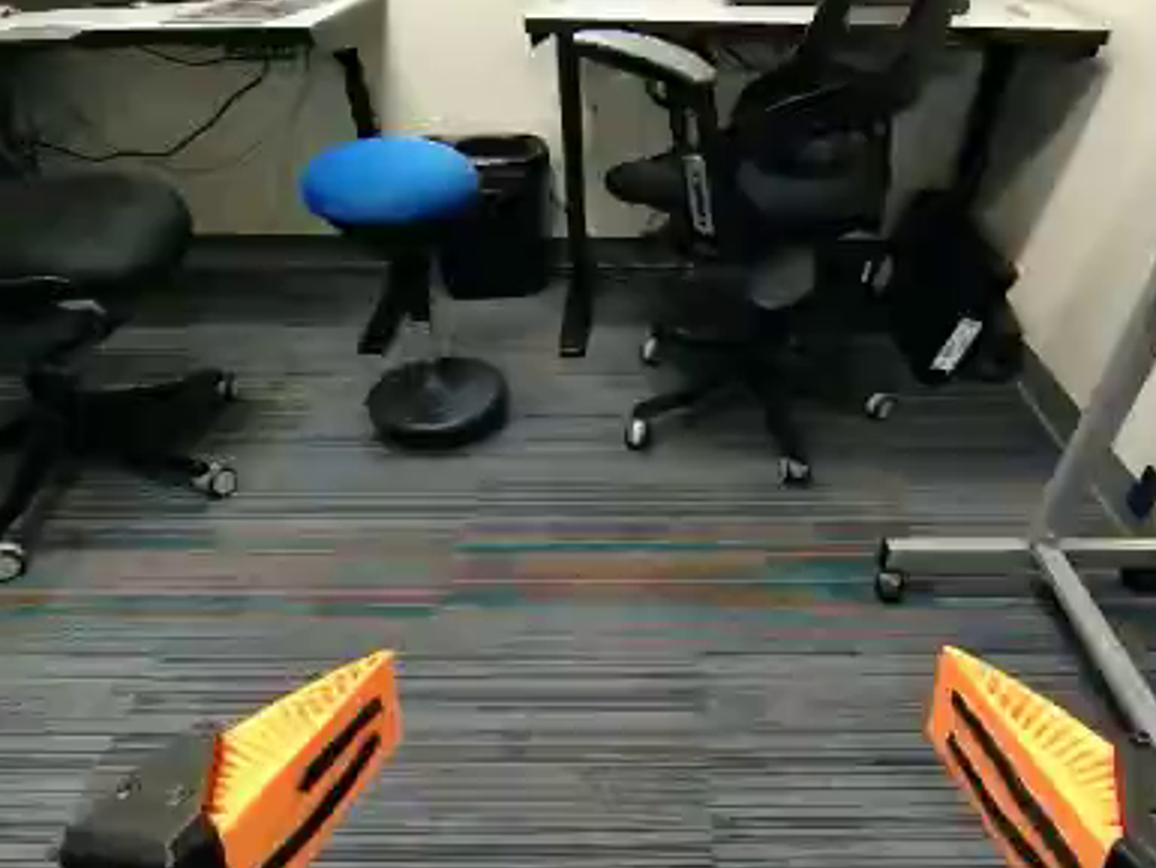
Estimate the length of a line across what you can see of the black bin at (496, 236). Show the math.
Actual span ≈ 45.5 cm
Opposite edges: (496, 136), (496, 295)
Span in pixels = 295 - 136 = 159 px
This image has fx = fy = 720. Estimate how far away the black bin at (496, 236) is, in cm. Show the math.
Distance from the camera = focal length · actual span / span in pixels = 720 · 45.5 / 159 = 206.0 cm
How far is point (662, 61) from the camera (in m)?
1.112
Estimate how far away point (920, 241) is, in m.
2.075
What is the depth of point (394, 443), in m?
1.687
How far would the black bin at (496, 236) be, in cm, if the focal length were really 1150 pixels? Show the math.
Distance from the camera = focal length · actual span / span in pixels = 1150 · 45.5 / 159 = 329.1 cm
